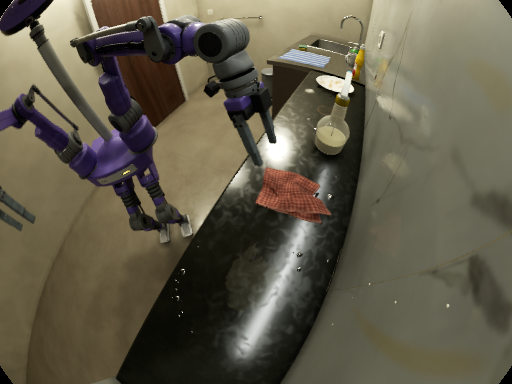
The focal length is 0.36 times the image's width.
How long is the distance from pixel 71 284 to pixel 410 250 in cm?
238.4

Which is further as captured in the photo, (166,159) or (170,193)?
(166,159)

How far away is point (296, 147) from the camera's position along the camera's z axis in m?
0.561

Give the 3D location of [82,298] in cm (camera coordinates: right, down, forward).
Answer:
(-163.1, 100.1, 99.6)

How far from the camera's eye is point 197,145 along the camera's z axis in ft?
6.093

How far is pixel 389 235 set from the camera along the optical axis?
0.657 ft

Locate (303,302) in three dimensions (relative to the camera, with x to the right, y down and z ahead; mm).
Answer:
(100, 233, 337)

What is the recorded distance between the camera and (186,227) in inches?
52.88

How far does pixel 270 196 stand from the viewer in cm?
46.9

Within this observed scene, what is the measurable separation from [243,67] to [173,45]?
0.127 meters

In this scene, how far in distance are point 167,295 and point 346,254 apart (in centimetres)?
40.6

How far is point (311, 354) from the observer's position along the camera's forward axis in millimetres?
224

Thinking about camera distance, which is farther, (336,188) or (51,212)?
(51,212)

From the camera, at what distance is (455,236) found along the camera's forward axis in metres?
0.081

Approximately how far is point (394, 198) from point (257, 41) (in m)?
2.592

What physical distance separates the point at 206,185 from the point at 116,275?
3.778ft

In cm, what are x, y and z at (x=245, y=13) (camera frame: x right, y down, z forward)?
(-13.2, -223.8, 157.5)

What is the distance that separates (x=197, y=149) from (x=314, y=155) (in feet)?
5.044

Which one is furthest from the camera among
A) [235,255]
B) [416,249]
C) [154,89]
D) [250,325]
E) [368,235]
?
[154,89]

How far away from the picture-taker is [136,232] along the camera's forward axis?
4.478 ft

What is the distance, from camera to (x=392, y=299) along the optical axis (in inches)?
5.13

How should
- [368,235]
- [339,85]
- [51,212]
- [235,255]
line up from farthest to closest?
[51,212] → [339,85] → [235,255] → [368,235]

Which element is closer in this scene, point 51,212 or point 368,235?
point 368,235
